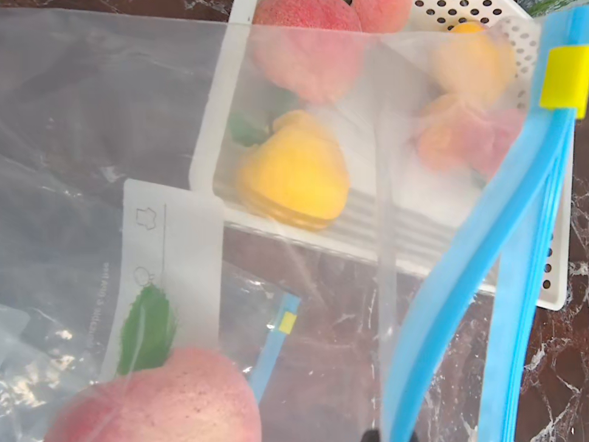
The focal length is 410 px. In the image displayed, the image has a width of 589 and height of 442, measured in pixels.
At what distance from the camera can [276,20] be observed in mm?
272

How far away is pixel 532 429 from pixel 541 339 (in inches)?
3.78

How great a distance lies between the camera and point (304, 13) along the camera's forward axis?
0.877 ft

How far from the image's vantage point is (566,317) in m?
0.471

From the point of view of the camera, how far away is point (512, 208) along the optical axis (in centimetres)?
8.2

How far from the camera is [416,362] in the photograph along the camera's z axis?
0.241 feet

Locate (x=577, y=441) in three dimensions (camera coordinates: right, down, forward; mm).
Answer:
(359, 266, 457)

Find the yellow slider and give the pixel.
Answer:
(565, 78)

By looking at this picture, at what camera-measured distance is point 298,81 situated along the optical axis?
12.53 inches

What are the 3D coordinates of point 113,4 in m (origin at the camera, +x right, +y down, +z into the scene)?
(-0.109, -0.128, 0.291)

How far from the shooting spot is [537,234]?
0.088 metres

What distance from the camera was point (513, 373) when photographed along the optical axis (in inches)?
3.97
